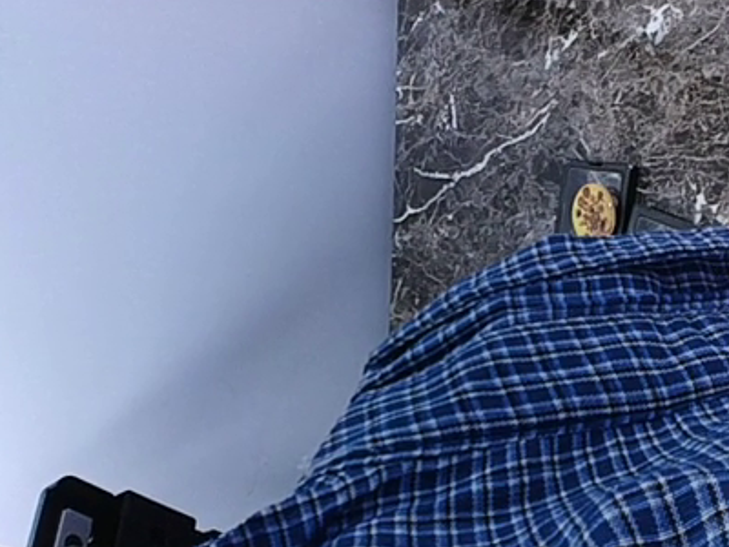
Find the depth of point (33, 316). [centimeters] No need to be exact. Say it as you would aloud.

Sixty centimetres

Find the depth of point (206, 285). [centimeters] No need to be exact. Say it as you would aloud.

Sixty-seven centimetres

Find the depth of point (179, 223). [centimeters] No need to be exact. Say it as you would aloud.

Sixty-six centimetres

Find the depth of point (452, 214). [centimeters] No need to be exact. Say it as you would aloud.

Sixty-one centimetres

Find the depth of point (640, 10). [centimeters] No need to be exact. Say it as you would aloud.

Thirty-nine centimetres

